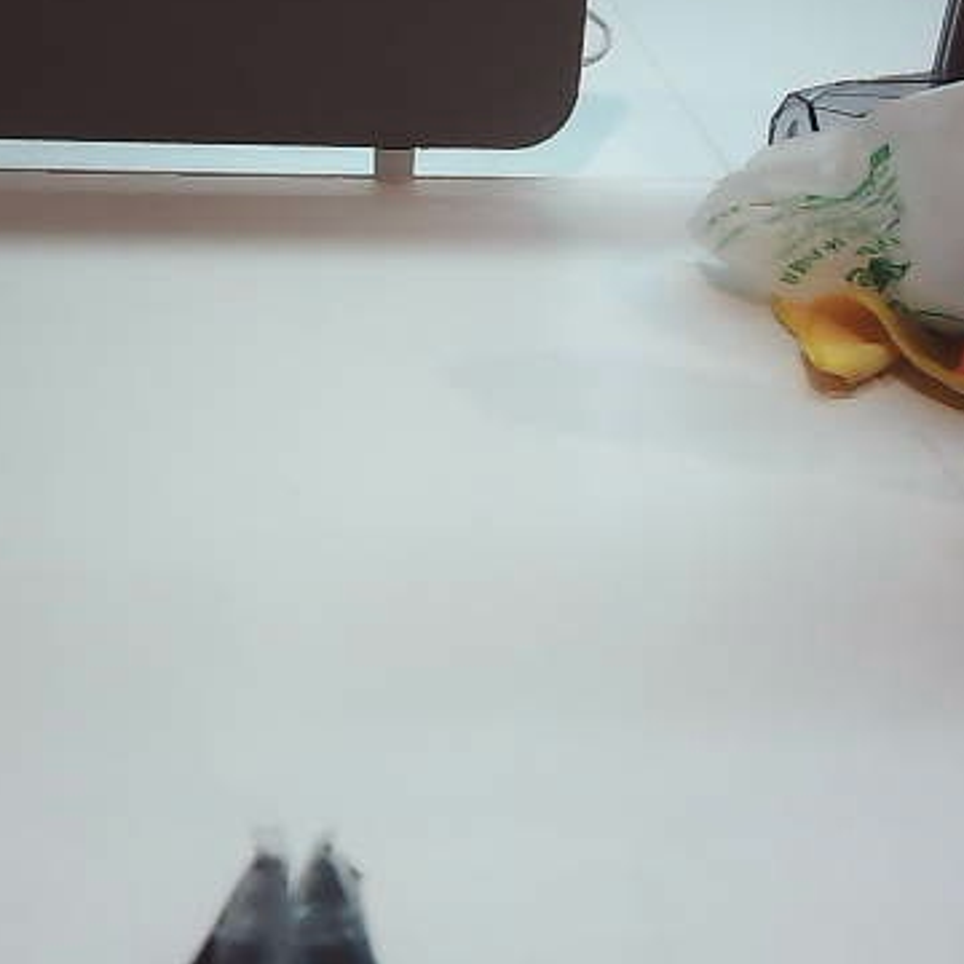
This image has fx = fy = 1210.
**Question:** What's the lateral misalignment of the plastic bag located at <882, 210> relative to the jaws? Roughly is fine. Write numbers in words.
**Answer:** Eighteen centimetres right

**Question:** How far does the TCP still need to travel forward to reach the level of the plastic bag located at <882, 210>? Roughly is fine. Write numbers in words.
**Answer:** Thirty-seven centimetres

